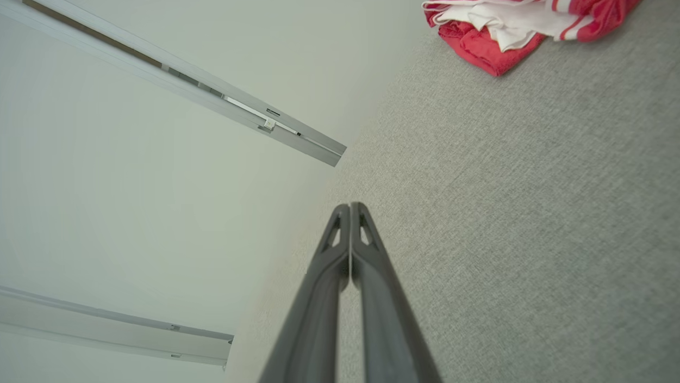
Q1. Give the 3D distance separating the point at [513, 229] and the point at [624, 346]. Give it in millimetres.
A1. Around 69 millimetres.

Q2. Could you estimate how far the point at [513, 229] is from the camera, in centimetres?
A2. I'd say 15.7 centimetres.

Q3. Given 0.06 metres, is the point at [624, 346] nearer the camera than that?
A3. No

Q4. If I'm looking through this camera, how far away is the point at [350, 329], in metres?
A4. 0.246 metres or so.

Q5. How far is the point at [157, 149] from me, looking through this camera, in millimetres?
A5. About 729 millimetres.

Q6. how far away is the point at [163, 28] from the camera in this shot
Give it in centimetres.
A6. 58.3 centimetres.

